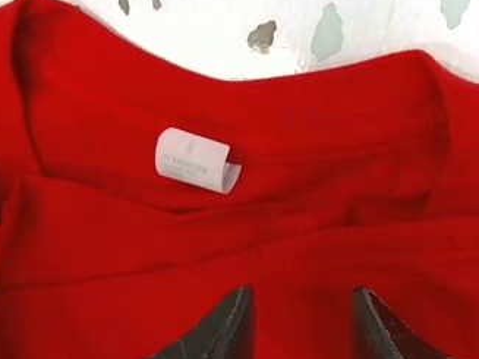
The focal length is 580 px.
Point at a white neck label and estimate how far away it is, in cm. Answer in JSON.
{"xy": [192, 158], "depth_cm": 17.8}
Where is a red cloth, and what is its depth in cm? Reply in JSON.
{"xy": [12, 246], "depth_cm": 20.1}
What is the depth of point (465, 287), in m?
0.16
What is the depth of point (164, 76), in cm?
18.9
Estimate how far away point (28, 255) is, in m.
0.20
